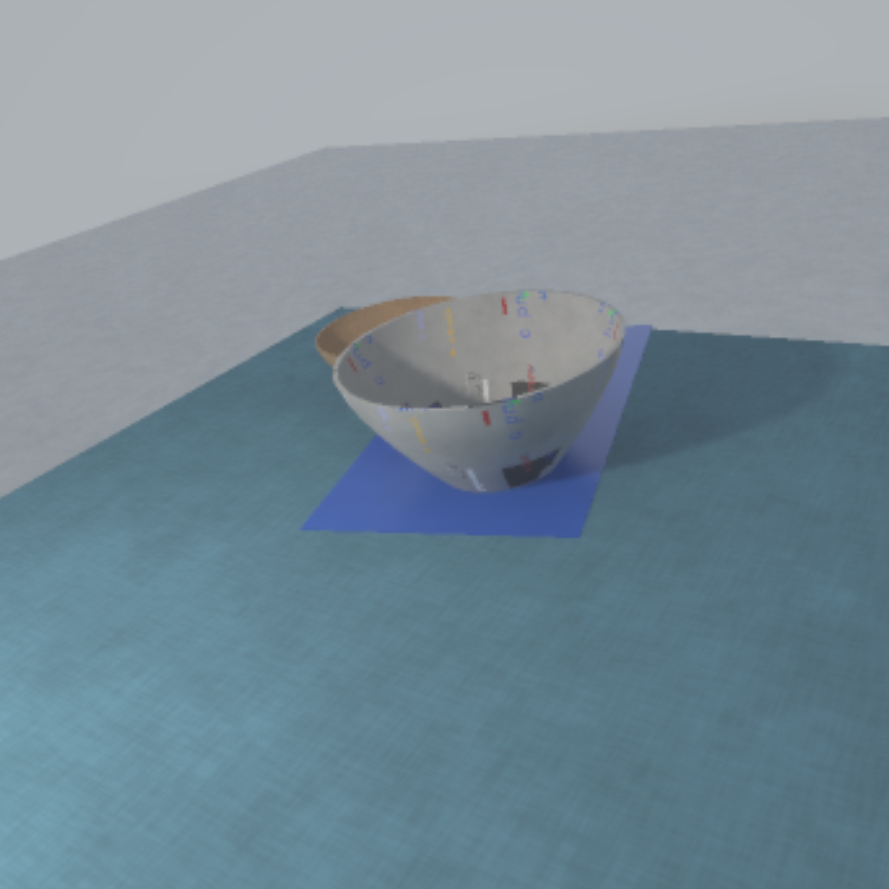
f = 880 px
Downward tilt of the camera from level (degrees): 28°
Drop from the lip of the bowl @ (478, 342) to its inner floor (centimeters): 9.1cm
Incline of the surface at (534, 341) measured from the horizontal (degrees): 60°
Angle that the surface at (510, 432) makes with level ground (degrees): 63°
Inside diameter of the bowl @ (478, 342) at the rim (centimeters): 20.5cm
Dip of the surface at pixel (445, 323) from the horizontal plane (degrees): 68°
